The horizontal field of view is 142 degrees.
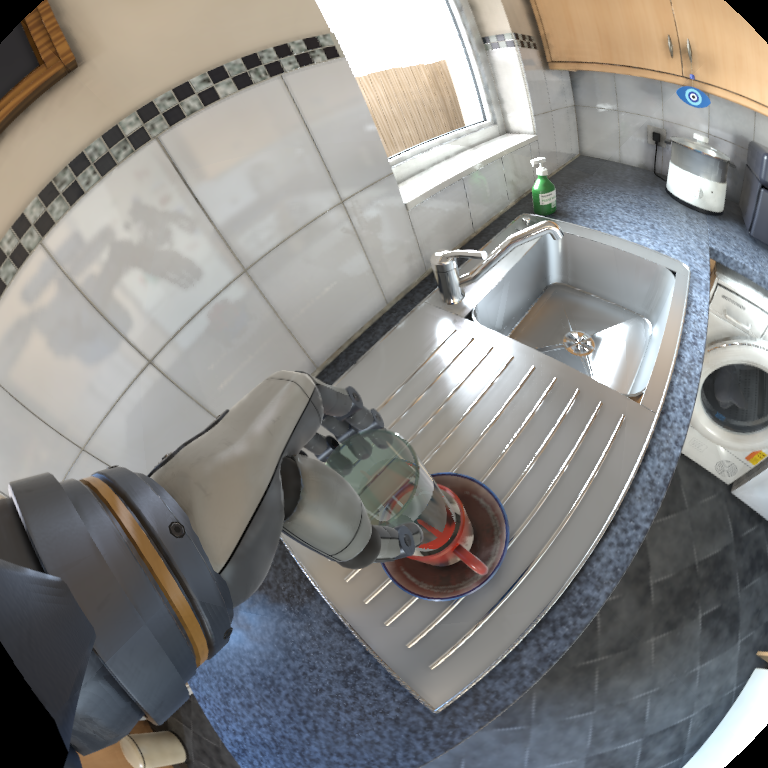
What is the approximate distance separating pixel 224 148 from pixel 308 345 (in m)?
0.369

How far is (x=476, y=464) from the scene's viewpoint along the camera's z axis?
387mm

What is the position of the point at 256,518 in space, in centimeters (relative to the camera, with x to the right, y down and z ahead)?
(-3.3, 3.5, 7.0)

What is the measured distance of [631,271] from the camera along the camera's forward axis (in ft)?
1.755

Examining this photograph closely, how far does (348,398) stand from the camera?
0.173m

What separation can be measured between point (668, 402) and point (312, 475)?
50.0cm

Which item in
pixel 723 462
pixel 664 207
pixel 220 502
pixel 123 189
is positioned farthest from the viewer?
pixel 723 462

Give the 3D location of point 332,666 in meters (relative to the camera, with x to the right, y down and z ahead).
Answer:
(-0.066, 0.363, 0.276)

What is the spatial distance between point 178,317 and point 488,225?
76.0cm

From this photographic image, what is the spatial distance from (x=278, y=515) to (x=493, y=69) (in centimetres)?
121.4

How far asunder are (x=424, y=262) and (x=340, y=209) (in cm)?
25.2

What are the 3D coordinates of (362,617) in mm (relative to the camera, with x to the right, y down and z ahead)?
(-27, 292, 309)

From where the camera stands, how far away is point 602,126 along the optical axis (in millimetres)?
744

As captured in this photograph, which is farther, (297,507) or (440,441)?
(440,441)

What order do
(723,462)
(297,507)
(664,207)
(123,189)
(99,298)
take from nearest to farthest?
(297,507) → (123,189) → (99,298) → (664,207) → (723,462)

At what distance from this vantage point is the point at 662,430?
12.06 inches

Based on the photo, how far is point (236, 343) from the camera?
0.457 meters

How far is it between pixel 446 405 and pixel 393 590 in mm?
272

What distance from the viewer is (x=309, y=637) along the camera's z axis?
1.011ft

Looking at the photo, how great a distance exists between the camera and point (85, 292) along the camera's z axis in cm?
25.7

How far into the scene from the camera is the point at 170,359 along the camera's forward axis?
15.29 inches

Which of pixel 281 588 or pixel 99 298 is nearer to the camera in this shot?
pixel 99 298

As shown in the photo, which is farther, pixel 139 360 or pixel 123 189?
pixel 139 360
